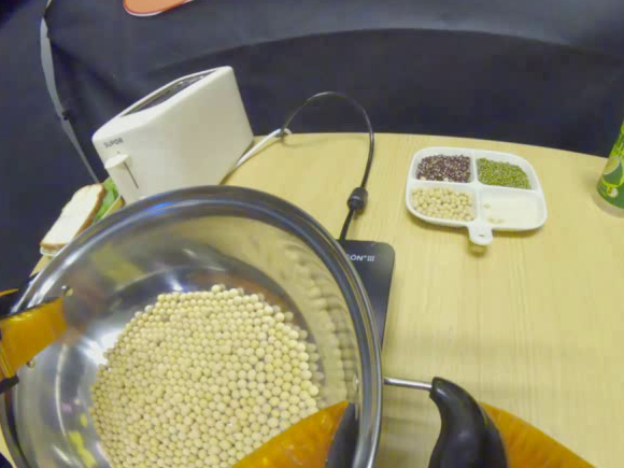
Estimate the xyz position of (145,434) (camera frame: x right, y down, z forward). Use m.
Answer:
(-0.126, 0.140, 0.177)

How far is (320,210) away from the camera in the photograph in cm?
38.4

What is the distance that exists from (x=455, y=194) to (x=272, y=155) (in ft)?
0.901

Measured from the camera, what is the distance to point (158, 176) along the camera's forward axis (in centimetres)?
36.2

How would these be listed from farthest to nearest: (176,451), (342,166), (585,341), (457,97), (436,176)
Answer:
(457,97)
(342,166)
(436,176)
(585,341)
(176,451)

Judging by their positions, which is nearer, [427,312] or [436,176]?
[427,312]

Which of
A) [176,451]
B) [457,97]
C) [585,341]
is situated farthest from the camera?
[457,97]

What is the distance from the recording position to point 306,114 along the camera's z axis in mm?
555

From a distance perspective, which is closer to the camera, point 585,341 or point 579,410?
point 579,410

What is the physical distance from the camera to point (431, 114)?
536 millimetres

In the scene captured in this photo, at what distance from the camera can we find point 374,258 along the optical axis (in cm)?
25.6

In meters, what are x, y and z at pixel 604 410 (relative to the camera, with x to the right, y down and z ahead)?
(0.215, 0.151, 0.157)

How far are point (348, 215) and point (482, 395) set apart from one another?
0.762 ft

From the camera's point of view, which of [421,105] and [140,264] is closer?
[140,264]

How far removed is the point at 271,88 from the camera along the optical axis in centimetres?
56.3

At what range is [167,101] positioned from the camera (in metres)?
0.343

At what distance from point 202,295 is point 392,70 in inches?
18.72

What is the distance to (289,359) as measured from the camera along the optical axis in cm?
19.9

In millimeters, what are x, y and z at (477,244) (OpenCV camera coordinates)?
(158, 9, 304)

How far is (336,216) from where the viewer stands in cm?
37.3

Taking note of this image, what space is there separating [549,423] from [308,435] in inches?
7.68

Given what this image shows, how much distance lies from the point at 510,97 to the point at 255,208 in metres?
0.502

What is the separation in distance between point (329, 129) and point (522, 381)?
511mm
